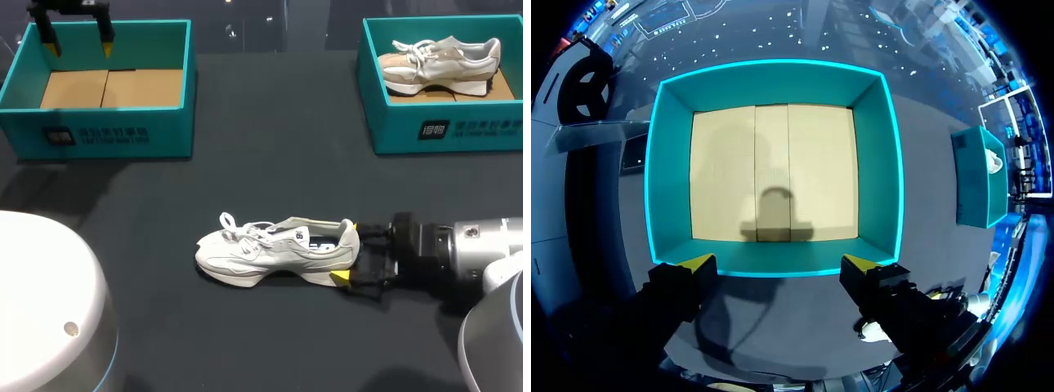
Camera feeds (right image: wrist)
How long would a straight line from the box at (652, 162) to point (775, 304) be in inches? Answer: Approximately 14.8 inches
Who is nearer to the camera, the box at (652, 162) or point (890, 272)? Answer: Point (890, 272)
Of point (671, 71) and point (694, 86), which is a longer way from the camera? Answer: Point (671, 71)
